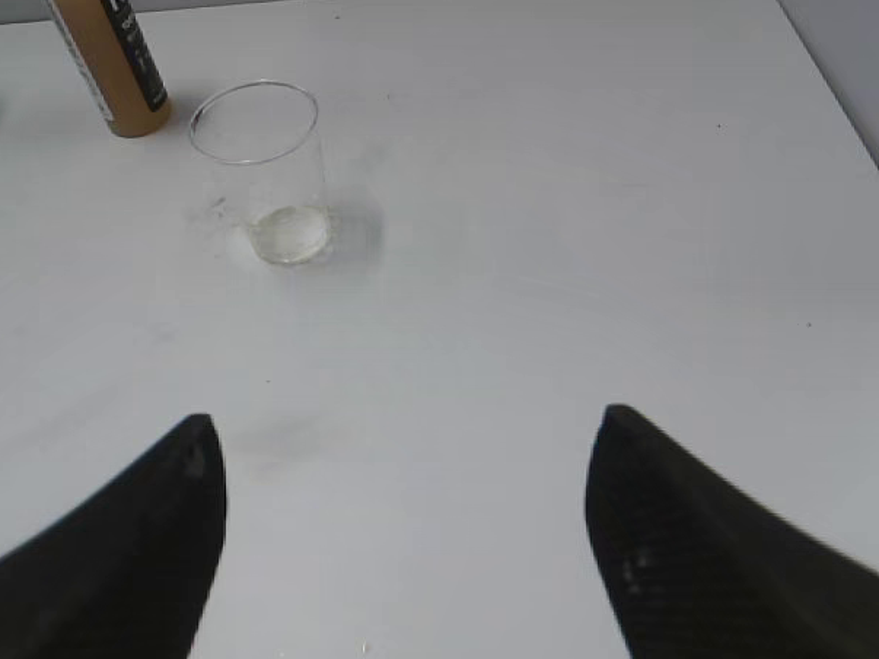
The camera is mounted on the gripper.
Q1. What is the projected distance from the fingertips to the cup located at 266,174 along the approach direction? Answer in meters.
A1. Close to 0.285 meters.

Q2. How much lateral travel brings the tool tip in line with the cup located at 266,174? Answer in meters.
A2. Looks like 0.071 meters left.

